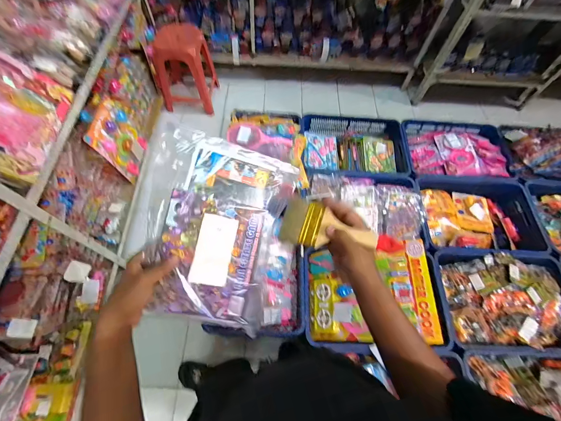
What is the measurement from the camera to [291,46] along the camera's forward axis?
6.642ft

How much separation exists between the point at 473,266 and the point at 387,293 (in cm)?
109.4

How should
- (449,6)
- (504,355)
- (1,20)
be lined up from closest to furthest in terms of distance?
(1,20)
(504,355)
(449,6)

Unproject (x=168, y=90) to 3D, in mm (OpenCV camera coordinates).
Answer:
(-790, -843, 1886)

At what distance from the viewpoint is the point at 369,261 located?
0.408 m

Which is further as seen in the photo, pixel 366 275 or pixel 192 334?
pixel 192 334

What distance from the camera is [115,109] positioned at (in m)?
1.405

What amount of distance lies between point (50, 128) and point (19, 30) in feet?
1.519

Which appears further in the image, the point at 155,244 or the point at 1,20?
the point at 1,20

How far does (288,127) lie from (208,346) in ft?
4.075

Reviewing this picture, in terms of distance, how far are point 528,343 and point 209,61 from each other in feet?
7.725

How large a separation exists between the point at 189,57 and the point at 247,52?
1.589 ft

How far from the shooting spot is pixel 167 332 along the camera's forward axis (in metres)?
1.264

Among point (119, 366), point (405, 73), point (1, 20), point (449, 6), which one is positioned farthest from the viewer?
point (405, 73)

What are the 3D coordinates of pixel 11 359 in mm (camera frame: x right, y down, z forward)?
(-1044, 578, 1041)

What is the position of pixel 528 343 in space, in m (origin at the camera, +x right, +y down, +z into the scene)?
(1.012, 0.540, 1.092)

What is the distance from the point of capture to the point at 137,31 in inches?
63.41

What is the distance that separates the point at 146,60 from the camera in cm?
171.1

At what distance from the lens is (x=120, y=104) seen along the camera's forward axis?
1475 millimetres

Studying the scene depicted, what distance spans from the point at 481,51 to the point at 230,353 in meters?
2.699

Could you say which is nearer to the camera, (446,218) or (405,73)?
(446,218)

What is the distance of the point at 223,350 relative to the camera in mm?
1331

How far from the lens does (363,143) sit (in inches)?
65.66
